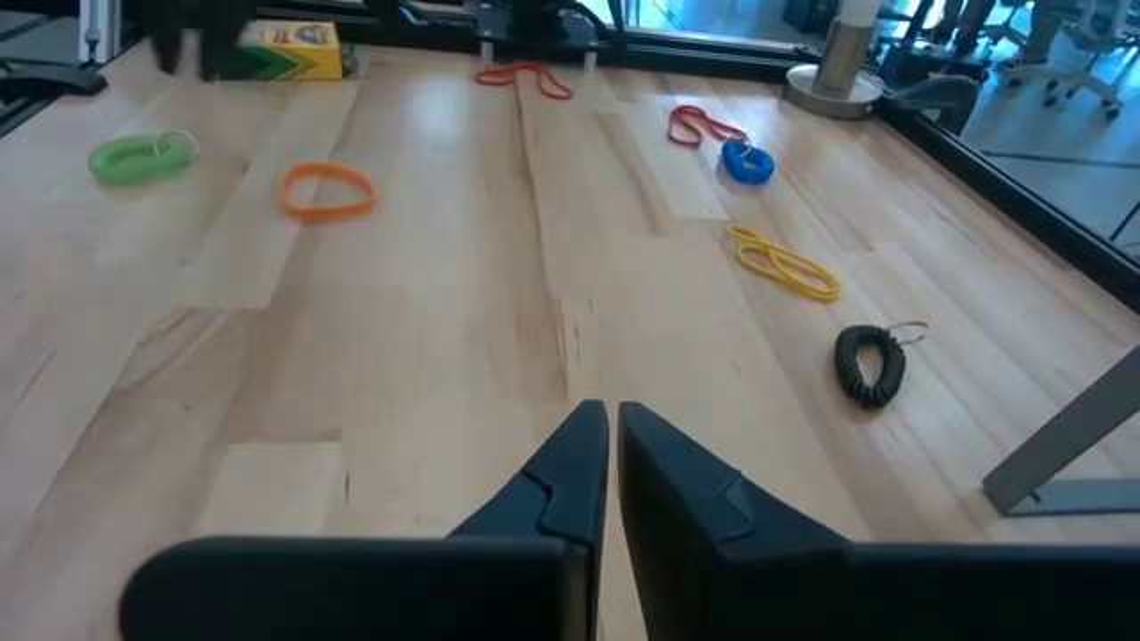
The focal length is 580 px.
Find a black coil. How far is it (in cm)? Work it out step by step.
Location: (861, 337)
Endpoints: (836, 367), (903, 367)
Size in pixels = 903 − 836 = 67 px
Actual size ≈ 3.4 cm
Distance = focal length × actual size ÷ size in pixels = 580 × 3.4 ÷ 67 = 29.4 cm
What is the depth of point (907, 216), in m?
0.439
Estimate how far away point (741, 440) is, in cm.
24.8
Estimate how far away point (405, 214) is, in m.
0.349
